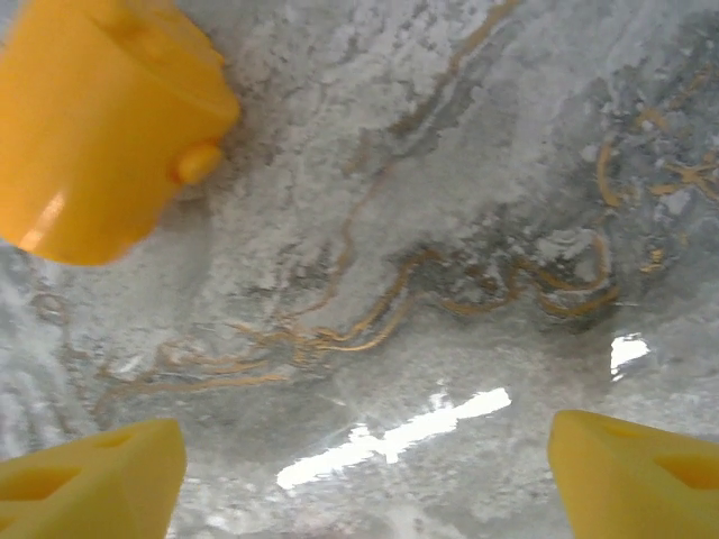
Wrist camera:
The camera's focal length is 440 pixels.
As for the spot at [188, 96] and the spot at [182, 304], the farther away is the spot at [182, 304].
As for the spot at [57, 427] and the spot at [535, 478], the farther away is the spot at [57, 427].
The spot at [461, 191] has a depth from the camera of 10 centimetres.
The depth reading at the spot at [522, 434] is 11 centimetres.
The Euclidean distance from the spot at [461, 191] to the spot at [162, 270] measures 8 centimetres.
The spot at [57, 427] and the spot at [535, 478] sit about 14 centimetres from each other.
